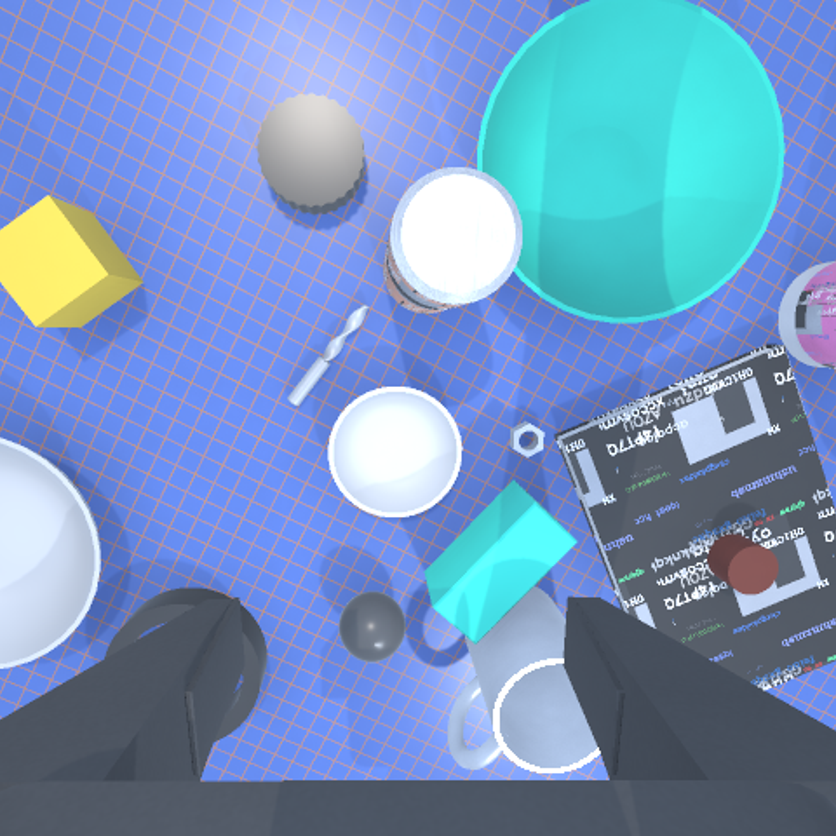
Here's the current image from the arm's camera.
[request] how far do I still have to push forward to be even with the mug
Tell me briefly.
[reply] It's 7.9 inches.
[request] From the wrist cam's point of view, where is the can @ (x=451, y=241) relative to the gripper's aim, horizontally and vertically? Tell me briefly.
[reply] Correction is 0.8 inches right and 3.5 inches up.
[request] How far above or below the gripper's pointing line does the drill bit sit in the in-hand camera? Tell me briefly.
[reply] Go 1.1 inches up.
